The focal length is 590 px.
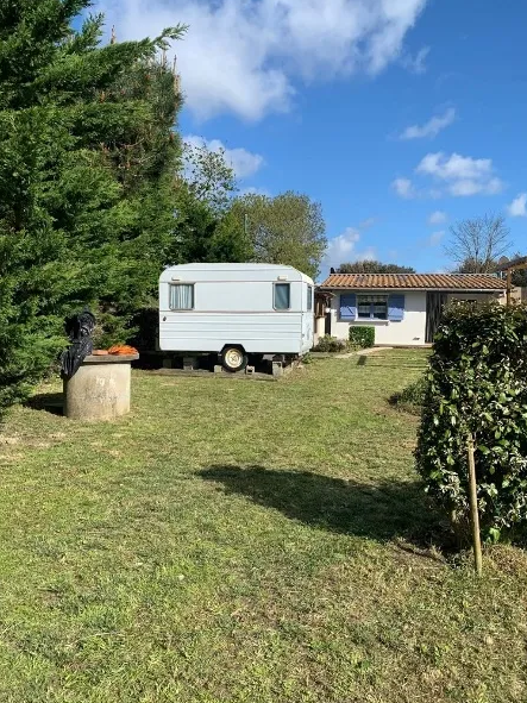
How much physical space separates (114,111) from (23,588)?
5.16 m

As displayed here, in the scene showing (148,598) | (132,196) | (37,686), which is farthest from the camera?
(132,196)

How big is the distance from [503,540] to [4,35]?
5987 millimetres

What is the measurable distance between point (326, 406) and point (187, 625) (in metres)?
6.46

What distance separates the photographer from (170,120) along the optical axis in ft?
44.7

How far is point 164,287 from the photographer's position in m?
13.0

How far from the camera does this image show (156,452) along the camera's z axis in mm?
5928

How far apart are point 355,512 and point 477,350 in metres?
1.62

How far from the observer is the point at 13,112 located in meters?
5.26

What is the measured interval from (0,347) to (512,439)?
13.9 feet

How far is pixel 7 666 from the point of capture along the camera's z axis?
7.58 ft

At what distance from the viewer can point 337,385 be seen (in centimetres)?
1135

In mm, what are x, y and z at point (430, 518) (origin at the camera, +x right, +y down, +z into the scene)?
(1144, 1143, 4027)

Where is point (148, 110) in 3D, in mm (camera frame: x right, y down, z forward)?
(-1377, -2881, 6994)

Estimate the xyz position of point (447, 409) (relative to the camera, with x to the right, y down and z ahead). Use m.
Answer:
(0.99, 0.31, 3.14)

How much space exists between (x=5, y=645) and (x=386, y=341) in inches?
862

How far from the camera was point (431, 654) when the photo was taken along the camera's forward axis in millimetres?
2434

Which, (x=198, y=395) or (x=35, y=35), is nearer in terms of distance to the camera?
(x=35, y=35)

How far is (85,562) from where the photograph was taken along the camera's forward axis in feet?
10.8

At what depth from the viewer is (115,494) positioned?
178 inches

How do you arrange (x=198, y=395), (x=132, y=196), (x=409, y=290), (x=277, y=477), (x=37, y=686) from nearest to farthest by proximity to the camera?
(x=37, y=686) → (x=277, y=477) → (x=198, y=395) → (x=132, y=196) → (x=409, y=290)

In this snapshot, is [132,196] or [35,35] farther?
[132,196]

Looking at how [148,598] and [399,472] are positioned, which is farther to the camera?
[399,472]
